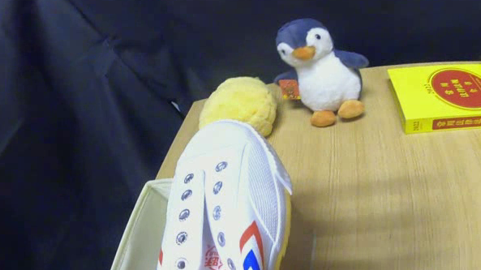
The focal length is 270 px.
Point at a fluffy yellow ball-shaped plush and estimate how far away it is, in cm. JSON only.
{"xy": [238, 105], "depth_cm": 47.5}
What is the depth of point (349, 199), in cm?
38.9
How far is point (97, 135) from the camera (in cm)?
83.4
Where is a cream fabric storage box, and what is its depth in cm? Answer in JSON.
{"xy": [130, 269], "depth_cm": 29.2}
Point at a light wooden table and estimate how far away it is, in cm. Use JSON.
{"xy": [445, 227], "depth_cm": 29.7}
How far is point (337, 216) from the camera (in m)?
0.38
